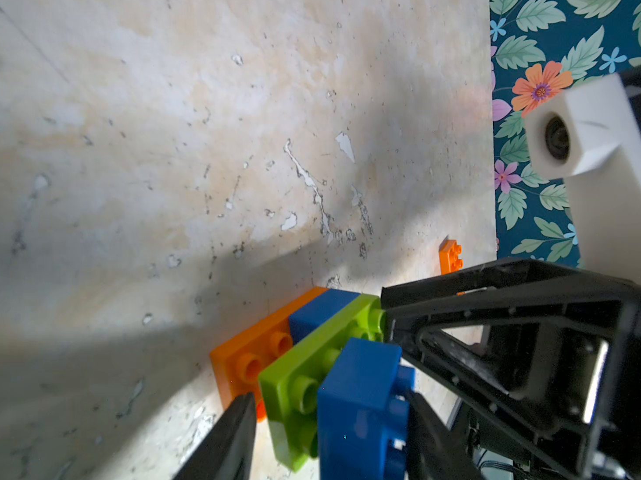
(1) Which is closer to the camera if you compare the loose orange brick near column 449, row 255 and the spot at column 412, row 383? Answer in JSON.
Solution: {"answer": "spot at column 412, row 383"}
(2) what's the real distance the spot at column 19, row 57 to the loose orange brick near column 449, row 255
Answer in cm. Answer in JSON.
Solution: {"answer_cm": 31.8}
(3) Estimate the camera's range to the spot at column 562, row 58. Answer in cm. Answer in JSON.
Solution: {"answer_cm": 49.5}
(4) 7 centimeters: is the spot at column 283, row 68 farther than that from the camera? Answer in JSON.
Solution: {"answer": true}
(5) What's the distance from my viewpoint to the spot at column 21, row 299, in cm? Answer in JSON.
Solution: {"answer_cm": 7.6}
